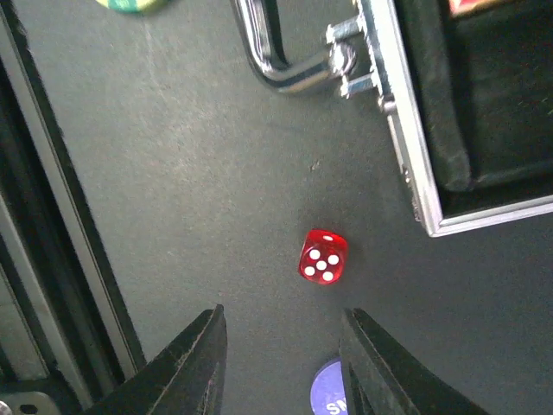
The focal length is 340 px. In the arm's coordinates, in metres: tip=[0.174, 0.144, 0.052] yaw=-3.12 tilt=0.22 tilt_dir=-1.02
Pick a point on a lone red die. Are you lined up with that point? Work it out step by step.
Lone red die: pixel (323, 257)
Where the gripper would land: (295, 259)
Error right in the picture ≈ 0.011 m
Error up in the picture ≈ 0.008 m
Picture right, in the arm's axes = (cos(yaw), sin(yaw)) = (cos(-3.12), sin(-3.12)) = (-1.000, -0.022)
Picture up, in the arm's axes = (-sin(yaw), cos(yaw)) = (0.022, -1.000)
Move = error right × picture right + error up × picture up = 0.011 × (-1.000, -0.022) + 0.008 × (0.022, -1.000) = (-0.011, -0.008) m
New position = tip + move = (0.174, 0.144) + (-0.011, -0.008) = (0.163, 0.136) m
Length of the move = √((-0.011)² + (-0.008)²) = 0.014 m
Lined up (within 0.02 m)? 0.014 < 0.02, so yes
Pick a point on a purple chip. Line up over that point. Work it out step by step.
Purple chip: pixel (333, 393)
Where the gripper would land: (295, 259)
Error right in the picture ≈ 0.018 m
Error up in the picture ≈ -0.063 m
Picture right, in the arm's axes = (cos(yaw), sin(yaw)) = (cos(-3.12), sin(-3.12)) = (-1.000, -0.022)
Picture up, in the arm's axes = (-sin(yaw), cos(yaw)) = (0.022, -1.000)
Move = error right × picture right + error up × picture up = 0.018 × (-1.000, -0.022) + (-0.063) × (0.022, -1.000) = (-0.019, 0.063) m
New position = tip + move = (0.174, 0.144) + (-0.019, 0.063) = (0.155, 0.207) m
Length of the move = √((-0.019)² + 0.063²) = 0.066 m
Lined up already (within 0.02 m)? 0.066 ≥ 0.02, so no
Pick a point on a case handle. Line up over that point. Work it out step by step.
Case handle: pixel (276, 60)
Where the gripper would land: (295, 259)
Error right in the picture ≈ -0.006 m
Error up in the picture ≈ 0.076 m
Picture right, in the arm's axes = (cos(yaw), sin(yaw)) = (cos(-3.12), sin(-3.12)) = (-1.000, -0.022)
Picture up, in the arm's axes = (-sin(yaw), cos(yaw)) = (0.022, -1.000)
Move = error right × picture right + error up × picture up = -0.006 × (-1.000, -0.022) + 0.076 × (0.022, -1.000) = (0.008, -0.076) m
New position = tip + move = (0.174, 0.144) + (0.008, -0.076) = (0.182, 0.068) m
Length of the move = √(0.008² + (-0.076)²) = 0.076 m
Lined up already (within 0.02 m)? 0.076 ≥ 0.02, so no
